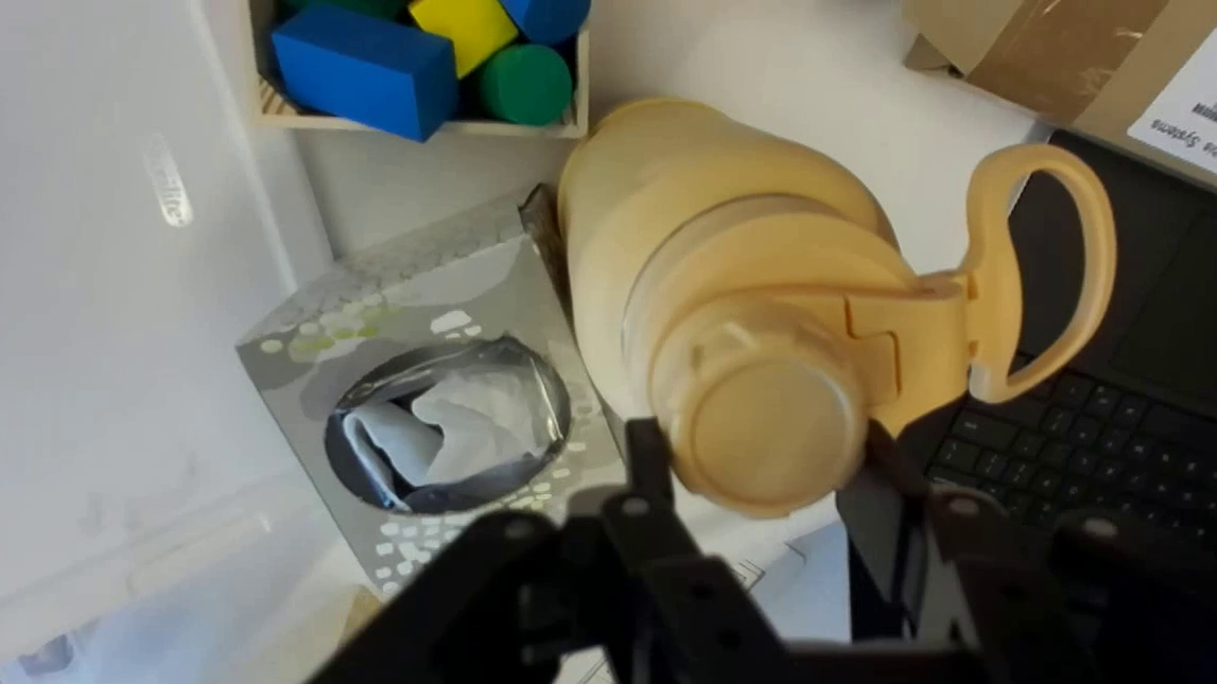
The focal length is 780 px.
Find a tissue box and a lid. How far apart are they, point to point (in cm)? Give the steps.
Tissue box: pixel (445, 295), depth ≈ 26.5 cm
Lid: pixel (755, 388), depth ≈ 14.5 cm
Gap in the image plane ≈ 8.9 cm
Depth gap = 26.5 − 14.5 = 12.0 cm
Total distance = √(gap in the image plane² + depth gap²) = √(8.9² + 12.0²) = 14.9 cm
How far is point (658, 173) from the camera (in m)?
0.199
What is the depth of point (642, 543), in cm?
11.6
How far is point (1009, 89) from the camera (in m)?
0.333
